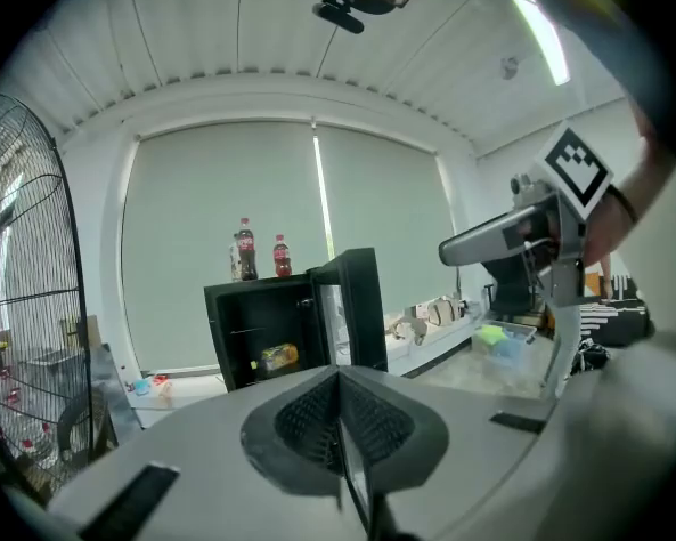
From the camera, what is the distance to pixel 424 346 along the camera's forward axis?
141.7 centimetres

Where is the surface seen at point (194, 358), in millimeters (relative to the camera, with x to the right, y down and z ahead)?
(-1093, 660, 974)

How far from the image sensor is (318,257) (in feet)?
4.498

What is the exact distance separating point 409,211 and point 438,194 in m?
0.669

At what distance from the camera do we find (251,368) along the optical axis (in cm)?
59.5

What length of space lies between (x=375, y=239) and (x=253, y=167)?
123.1 cm

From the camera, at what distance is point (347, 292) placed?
197 millimetres

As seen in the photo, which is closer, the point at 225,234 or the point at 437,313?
the point at 225,234

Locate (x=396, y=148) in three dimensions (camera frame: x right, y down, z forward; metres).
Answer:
(0.690, -1.443, 1.779)

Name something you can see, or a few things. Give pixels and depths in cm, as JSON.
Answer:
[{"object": "fridge", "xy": [258, 333], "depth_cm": 64.8}]

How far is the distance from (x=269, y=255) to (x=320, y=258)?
400 millimetres

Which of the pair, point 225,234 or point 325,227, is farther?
point 325,227

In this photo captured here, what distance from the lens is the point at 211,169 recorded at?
1103 millimetres

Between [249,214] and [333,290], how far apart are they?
41.72 inches

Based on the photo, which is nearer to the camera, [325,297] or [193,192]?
[325,297]

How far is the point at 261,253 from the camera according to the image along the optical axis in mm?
1218

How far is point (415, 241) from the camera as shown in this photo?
1764mm

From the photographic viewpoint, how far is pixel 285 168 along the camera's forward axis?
132.2 centimetres
